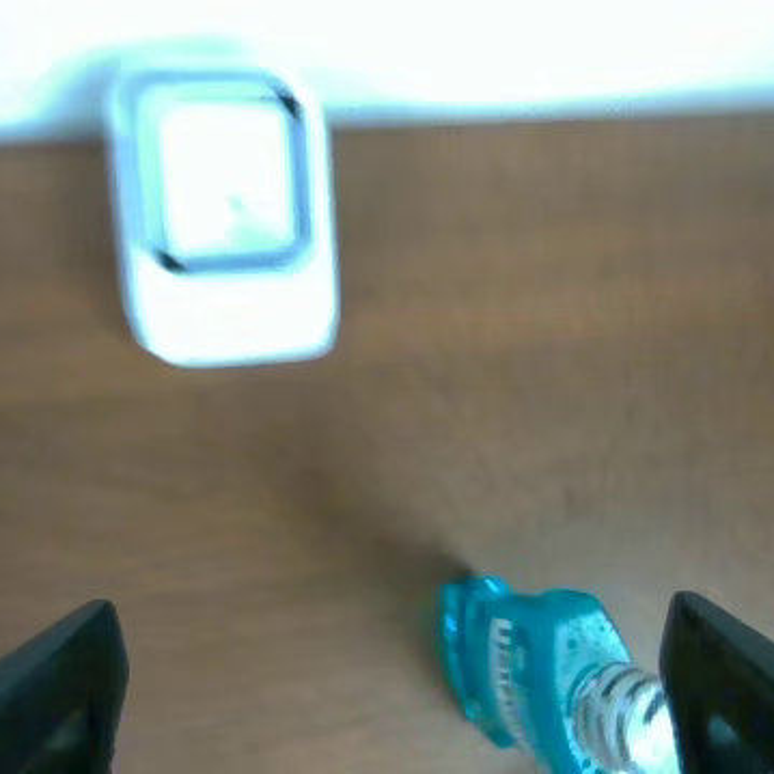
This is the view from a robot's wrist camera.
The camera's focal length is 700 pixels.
Looking through the wrist camera, the vertical separation between the gripper's forward line and the bottle at (x=557, y=695) is 0.128 m down.
The bottle at (x=557, y=695) is positioned to the gripper's right.
The gripper's remaining advance to be level with the bottle at (x=557, y=695) is 0.098 m.
